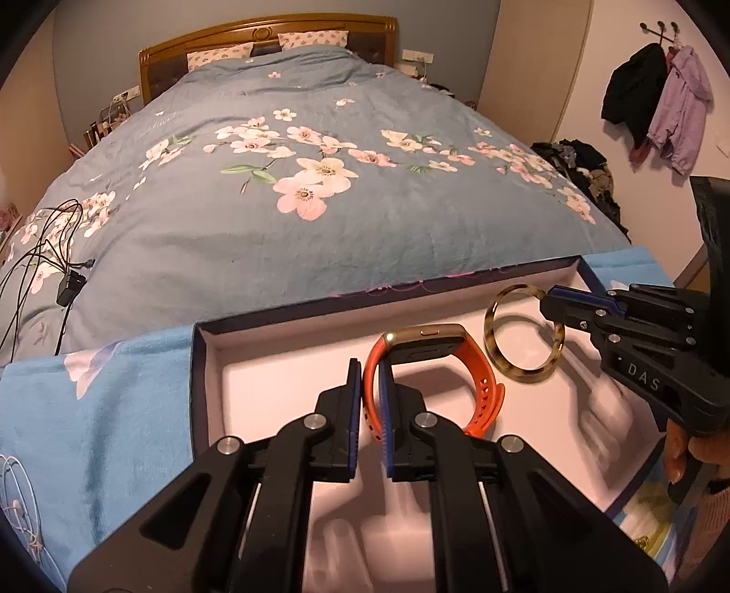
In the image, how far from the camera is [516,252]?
1.230 ft

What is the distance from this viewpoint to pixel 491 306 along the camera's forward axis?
6.85 inches

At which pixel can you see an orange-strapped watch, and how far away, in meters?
(424, 331), 0.133 meters

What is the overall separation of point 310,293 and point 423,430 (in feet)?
0.800

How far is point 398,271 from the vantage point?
1.090 feet

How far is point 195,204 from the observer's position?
0.302 m

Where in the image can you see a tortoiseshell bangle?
(524, 377)

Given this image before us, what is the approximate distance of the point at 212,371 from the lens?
0.134 meters

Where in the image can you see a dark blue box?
[410, 292]

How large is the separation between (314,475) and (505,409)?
12.9cm

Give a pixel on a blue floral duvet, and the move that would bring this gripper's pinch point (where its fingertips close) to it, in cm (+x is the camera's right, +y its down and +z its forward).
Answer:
(319, 227), offset (-5.6, -11.2, 18.7)

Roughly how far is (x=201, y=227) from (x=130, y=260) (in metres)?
0.106

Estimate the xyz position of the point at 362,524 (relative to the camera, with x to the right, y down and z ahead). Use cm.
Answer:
(-0.3, 11.2, 10.3)

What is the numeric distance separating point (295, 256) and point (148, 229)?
0.700 feet

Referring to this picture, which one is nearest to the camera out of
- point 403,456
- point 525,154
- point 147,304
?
point 403,456

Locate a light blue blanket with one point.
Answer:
(114, 410)

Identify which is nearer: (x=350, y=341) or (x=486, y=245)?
(x=350, y=341)

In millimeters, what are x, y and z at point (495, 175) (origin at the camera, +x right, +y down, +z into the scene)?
(274, -257, 522)

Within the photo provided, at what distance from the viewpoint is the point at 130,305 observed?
23.1cm

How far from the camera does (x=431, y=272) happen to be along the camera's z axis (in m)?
0.345

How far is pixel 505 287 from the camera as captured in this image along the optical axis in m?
0.187

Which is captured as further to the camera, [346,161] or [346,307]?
[346,161]
